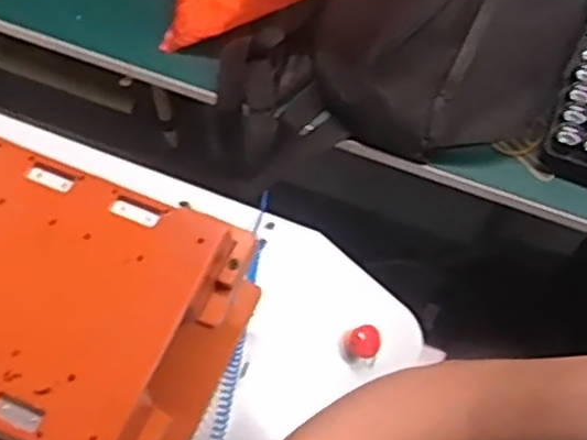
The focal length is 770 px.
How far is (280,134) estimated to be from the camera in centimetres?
70.1

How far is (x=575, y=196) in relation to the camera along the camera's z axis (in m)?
0.657

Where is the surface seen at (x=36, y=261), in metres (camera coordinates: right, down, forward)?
(-0.152, 0.025, 0.459)

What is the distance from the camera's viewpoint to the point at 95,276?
45.5 centimetres

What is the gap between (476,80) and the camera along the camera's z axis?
0.691 m

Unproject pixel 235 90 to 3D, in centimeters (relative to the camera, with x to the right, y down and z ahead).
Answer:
(-5.2, -11.6, 69.8)

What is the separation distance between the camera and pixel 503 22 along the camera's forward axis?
0.702m

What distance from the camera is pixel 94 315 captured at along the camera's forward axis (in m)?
0.444

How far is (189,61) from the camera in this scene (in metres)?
0.712

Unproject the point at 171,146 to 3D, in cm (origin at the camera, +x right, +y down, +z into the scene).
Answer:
(-22.9, -13.7, 145.6)

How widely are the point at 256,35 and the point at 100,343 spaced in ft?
1.176

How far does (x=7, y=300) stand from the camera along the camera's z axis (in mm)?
447

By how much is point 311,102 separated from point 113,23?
0.205 metres

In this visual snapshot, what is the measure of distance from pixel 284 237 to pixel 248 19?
200 millimetres

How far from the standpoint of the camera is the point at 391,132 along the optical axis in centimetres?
66.6

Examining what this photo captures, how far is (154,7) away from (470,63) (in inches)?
11.76

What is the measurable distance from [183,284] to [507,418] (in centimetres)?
20.2

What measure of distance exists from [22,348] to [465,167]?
399 mm
